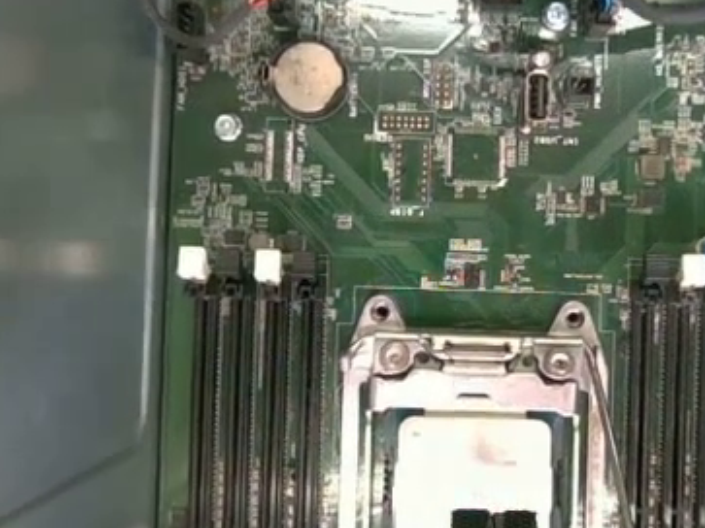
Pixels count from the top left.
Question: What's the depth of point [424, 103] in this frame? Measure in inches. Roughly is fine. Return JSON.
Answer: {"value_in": 9}

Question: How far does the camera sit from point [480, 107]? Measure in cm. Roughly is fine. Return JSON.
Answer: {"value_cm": 22}

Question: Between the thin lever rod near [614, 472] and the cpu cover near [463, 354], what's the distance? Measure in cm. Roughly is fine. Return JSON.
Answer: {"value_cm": 6}

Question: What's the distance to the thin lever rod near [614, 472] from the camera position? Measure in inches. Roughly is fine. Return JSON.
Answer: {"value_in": 8}

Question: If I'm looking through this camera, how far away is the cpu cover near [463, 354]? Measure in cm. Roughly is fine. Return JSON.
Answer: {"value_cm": 21}

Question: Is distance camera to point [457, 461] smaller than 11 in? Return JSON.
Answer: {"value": true}

